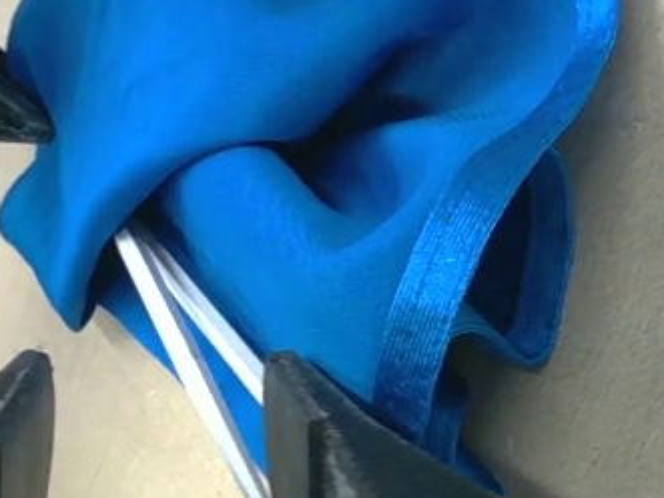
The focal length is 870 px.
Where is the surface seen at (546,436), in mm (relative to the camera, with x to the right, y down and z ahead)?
(36, 32, 158)

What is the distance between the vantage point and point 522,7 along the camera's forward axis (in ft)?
0.480

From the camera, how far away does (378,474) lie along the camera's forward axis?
95 millimetres

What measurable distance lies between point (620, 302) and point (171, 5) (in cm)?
12.3

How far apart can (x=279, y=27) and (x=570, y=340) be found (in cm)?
7.8

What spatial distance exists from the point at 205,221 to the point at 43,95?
0.168 meters

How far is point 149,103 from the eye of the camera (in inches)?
7.76

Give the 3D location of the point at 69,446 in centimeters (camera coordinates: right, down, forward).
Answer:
(-10.2, 7.7, 32.3)

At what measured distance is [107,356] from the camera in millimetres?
297

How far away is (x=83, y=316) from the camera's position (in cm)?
25.9

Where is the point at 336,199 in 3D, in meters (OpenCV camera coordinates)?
(0.000, -0.009, 0.165)

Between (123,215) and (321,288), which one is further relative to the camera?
(123,215)

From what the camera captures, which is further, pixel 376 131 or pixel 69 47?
pixel 69 47

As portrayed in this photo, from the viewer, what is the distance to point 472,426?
17.1 centimetres

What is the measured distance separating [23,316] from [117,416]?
106 millimetres

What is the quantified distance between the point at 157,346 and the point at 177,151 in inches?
2.98

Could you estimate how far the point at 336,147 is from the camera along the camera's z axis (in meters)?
0.169

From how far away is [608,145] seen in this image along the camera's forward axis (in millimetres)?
152

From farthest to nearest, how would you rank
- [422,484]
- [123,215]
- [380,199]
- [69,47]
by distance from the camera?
[69,47] → [123,215] → [380,199] → [422,484]

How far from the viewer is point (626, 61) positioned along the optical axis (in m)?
0.150

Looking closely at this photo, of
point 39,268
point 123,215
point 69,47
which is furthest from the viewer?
point 39,268

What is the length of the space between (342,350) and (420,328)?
17 mm

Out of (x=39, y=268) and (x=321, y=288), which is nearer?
(x=321, y=288)
